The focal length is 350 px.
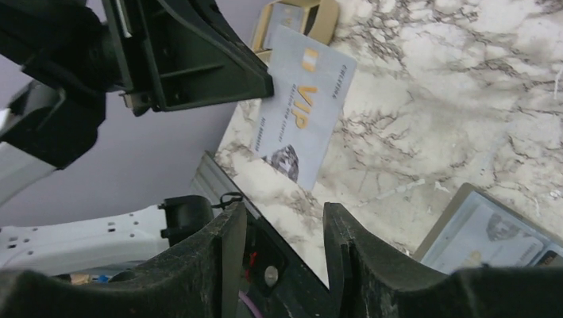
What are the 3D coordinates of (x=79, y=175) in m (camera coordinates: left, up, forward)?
(0.390, -0.033, 0.684)

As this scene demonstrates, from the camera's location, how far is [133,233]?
451 mm

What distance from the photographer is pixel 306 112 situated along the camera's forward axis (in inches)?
7.71

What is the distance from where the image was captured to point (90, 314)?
0.148 feet

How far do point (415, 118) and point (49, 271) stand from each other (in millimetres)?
469

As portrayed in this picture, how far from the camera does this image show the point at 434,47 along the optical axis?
0.386 metres

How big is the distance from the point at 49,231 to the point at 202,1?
1.199 ft

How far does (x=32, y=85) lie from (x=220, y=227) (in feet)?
1.010

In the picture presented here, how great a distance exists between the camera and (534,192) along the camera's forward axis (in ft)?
0.896

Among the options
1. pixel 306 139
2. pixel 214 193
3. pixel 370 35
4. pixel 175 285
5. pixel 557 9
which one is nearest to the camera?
pixel 175 285

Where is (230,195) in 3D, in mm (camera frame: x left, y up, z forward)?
(94, -69, 650)

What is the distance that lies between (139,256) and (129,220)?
5.0 cm

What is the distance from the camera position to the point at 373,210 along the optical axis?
1.300ft

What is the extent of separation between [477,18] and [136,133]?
2.027ft

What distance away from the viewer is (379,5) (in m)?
0.472

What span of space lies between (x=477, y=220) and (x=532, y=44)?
172mm

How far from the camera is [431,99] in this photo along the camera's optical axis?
0.373 meters

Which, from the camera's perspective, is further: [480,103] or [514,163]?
[480,103]

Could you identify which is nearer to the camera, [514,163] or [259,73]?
[259,73]

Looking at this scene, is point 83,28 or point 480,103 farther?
point 480,103

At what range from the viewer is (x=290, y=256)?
48.9 centimetres

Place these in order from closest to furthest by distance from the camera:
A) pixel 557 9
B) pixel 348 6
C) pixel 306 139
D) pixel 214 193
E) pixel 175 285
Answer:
pixel 175 285 → pixel 306 139 → pixel 557 9 → pixel 348 6 → pixel 214 193

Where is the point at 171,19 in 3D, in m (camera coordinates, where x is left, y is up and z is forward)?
(0.071, 0.090, 0.227)
